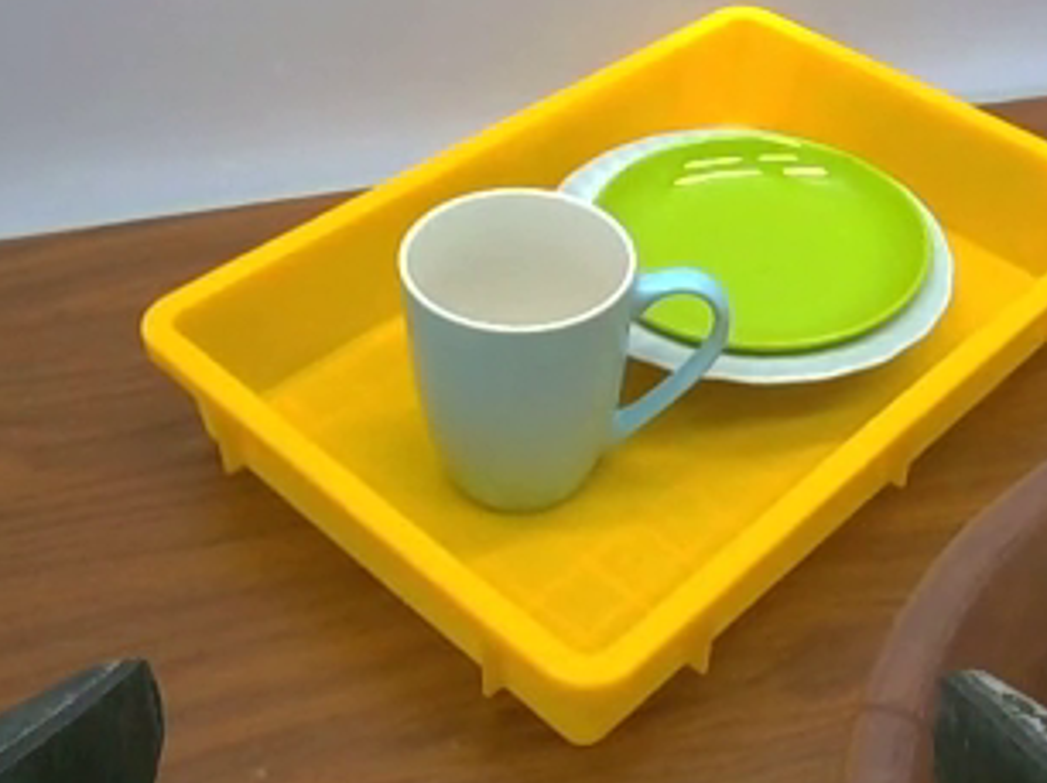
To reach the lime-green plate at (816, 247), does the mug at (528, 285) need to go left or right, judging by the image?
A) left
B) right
B) right
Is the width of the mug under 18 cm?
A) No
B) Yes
B) Yes
